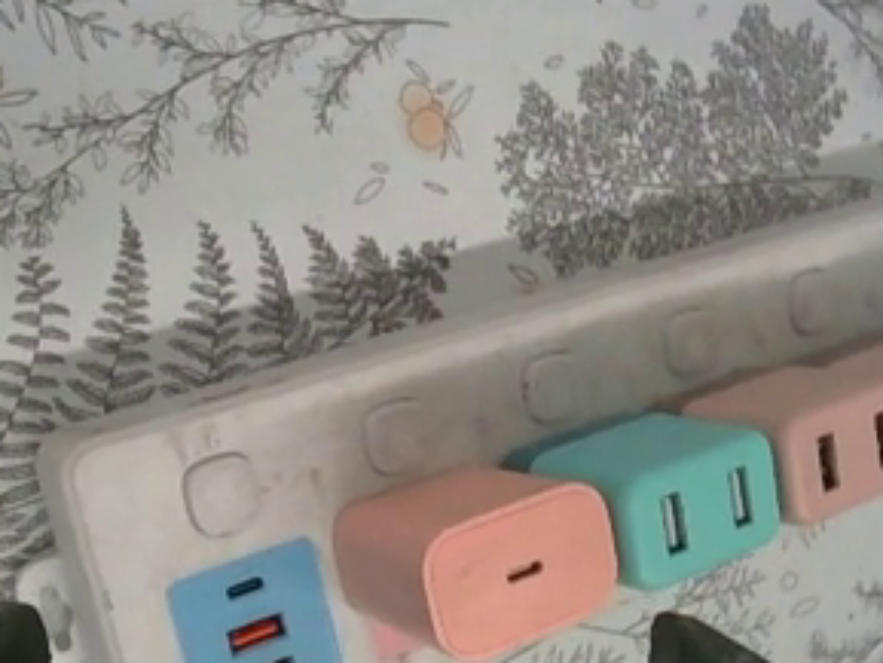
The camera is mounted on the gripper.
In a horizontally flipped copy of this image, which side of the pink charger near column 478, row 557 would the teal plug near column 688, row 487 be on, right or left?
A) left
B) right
A)
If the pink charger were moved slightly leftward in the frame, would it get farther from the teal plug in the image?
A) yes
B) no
A)
